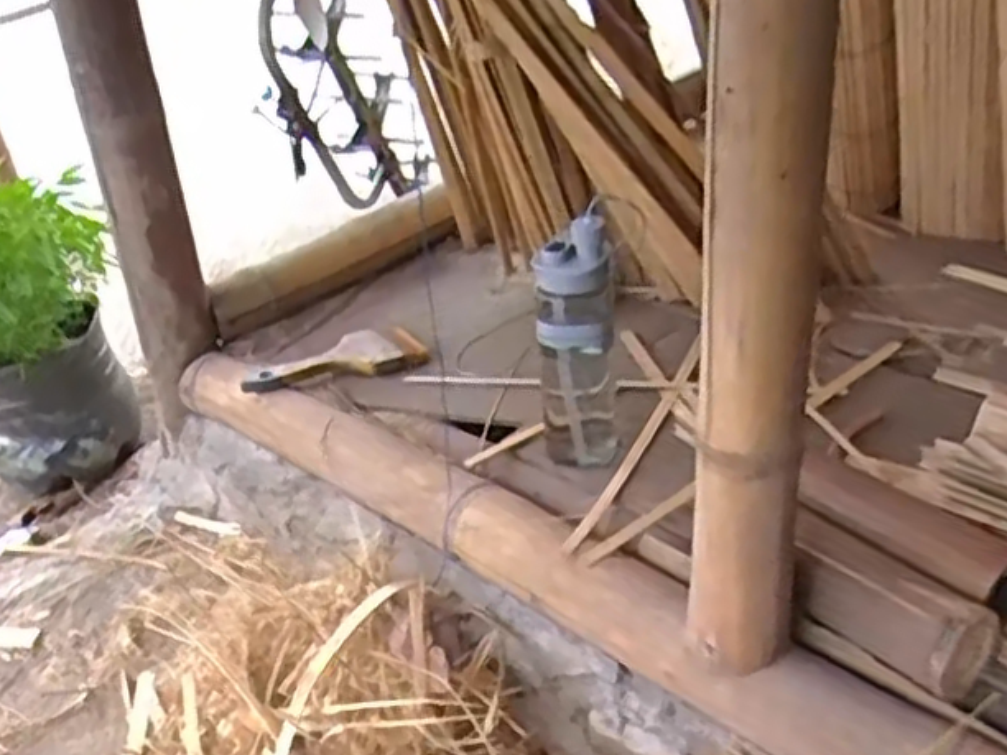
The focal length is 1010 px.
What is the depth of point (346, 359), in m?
1.201
